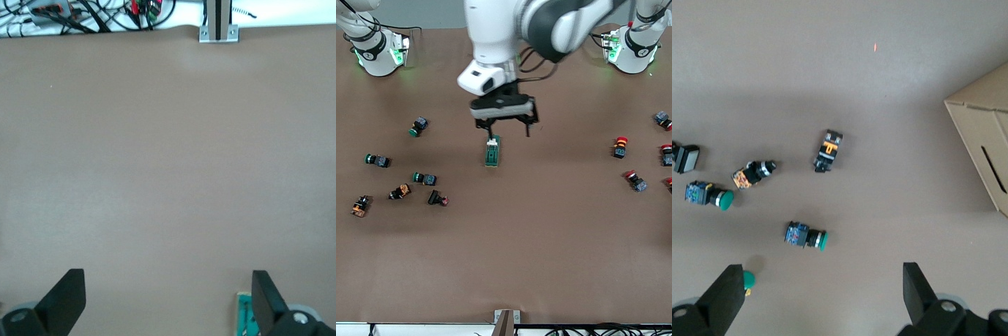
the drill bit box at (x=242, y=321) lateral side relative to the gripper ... right
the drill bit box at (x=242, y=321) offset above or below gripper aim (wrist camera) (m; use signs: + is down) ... 0.18
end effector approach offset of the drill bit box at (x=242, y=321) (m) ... 0.25
